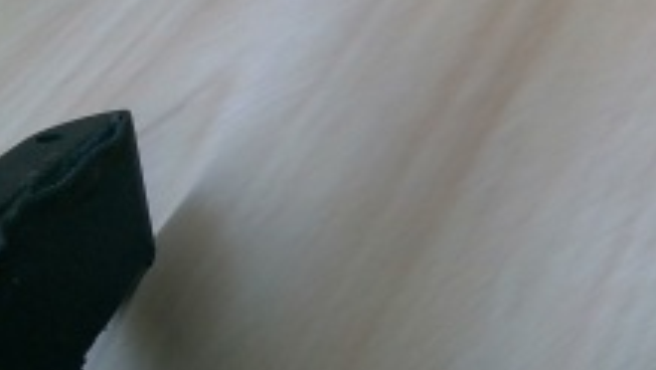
(1) What depth would a depth sensor at the camera report for the point at (326, 117)? A rough figure will do. Reply in plain English.
Solution: In camera coordinates, the point at (326, 117) has a depth of 4 in.
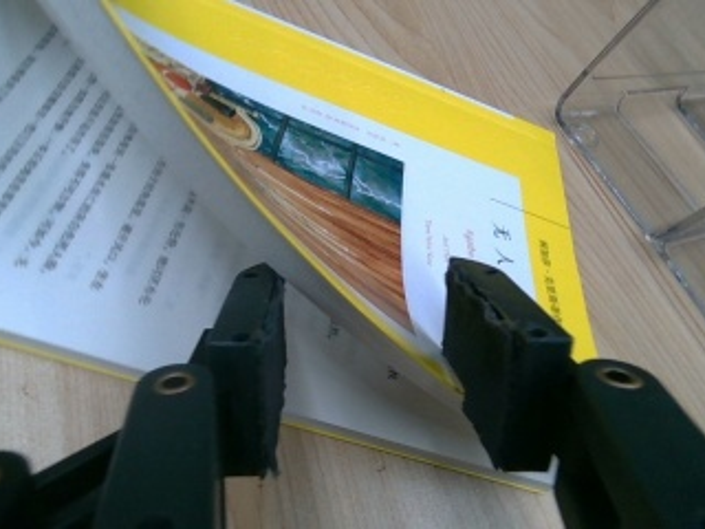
(2) What depth would a depth sensor at the camera report for the point at (562, 51)? A rough figure will do. Reply in plain English.
Solution: In camera coordinates, the point at (562, 51) has a depth of 11 in.
